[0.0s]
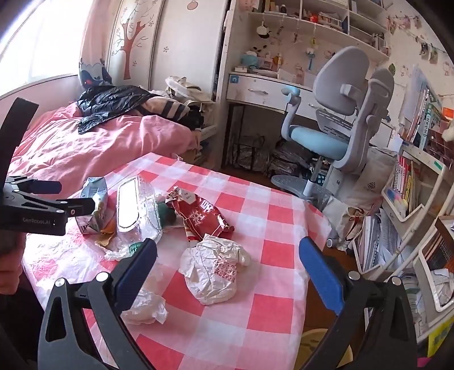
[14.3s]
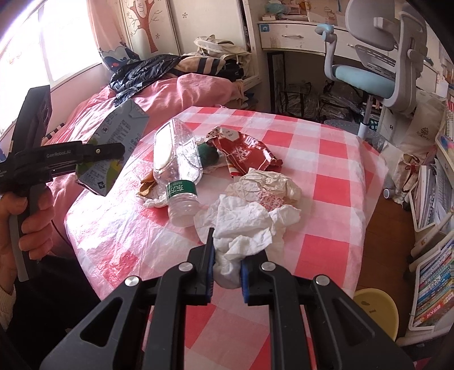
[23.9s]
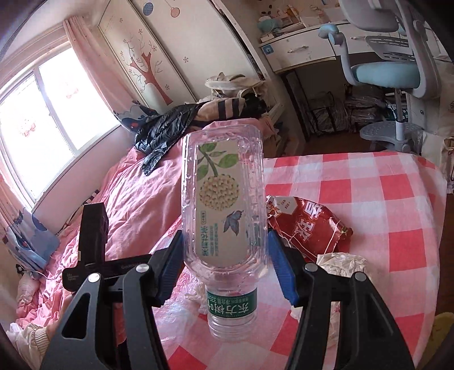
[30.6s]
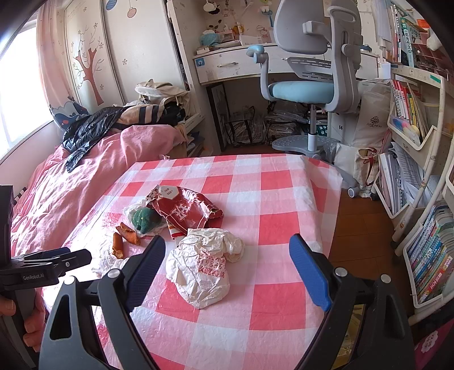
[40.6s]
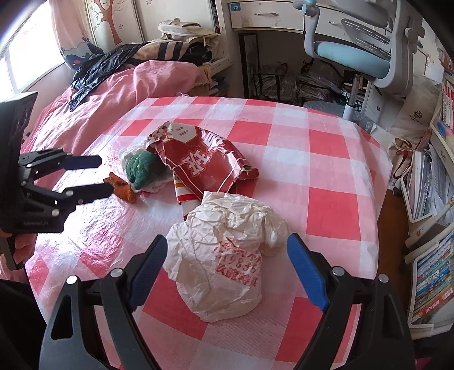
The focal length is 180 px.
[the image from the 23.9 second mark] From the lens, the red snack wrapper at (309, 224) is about 18 cm away.
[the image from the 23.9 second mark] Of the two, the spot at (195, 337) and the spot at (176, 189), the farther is the spot at (176, 189).
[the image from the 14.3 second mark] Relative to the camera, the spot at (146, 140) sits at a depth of 34 cm.
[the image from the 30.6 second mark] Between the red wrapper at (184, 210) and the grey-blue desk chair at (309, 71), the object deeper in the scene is the grey-blue desk chair.
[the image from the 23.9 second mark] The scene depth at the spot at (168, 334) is 16 cm.
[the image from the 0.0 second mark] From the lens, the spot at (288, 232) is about 29 cm away.
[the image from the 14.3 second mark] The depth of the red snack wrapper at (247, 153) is 24 cm.
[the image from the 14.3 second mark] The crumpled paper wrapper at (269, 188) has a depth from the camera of 17 cm.
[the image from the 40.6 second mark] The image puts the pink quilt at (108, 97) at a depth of 31 cm.
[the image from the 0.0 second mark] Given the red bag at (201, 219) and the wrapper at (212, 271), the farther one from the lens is the red bag.
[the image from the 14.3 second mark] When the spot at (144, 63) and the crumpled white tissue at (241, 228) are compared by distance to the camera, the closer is the crumpled white tissue at (241, 228).
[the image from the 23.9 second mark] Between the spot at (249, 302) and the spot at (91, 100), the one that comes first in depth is the spot at (249, 302).
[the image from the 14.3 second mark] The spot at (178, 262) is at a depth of 16 cm.
